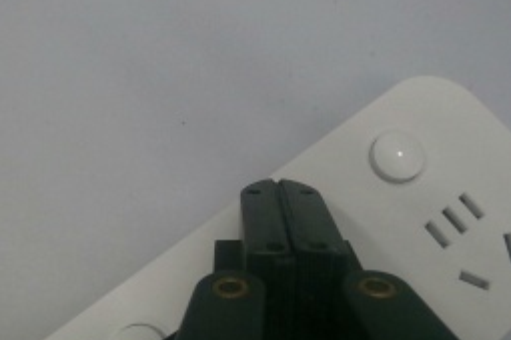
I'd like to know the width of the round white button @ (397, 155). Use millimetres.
15

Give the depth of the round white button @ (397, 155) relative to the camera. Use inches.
4.4

